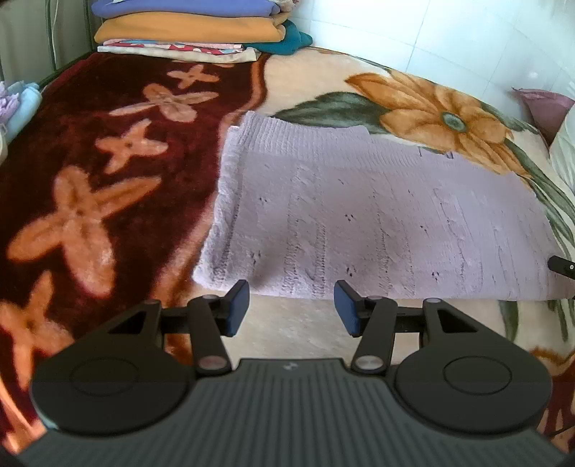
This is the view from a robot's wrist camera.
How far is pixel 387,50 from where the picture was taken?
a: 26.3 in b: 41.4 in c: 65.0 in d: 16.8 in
a
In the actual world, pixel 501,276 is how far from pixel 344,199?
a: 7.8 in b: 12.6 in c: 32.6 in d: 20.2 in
a
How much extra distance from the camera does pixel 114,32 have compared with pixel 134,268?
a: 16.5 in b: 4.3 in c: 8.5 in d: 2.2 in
c
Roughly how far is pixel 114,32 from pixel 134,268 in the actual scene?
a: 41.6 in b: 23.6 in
b
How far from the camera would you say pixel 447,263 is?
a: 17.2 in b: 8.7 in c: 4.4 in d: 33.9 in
b
